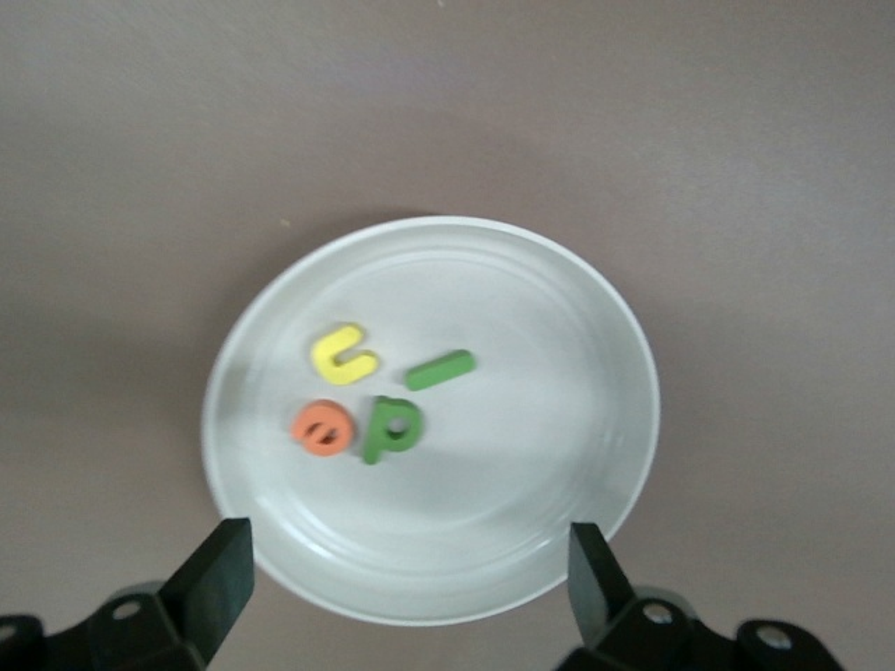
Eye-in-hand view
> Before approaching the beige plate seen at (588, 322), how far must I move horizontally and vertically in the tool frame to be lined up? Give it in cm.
right 7.3 centimeters, then up 5.7 centimeters
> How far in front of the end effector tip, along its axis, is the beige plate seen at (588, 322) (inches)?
3.4 inches
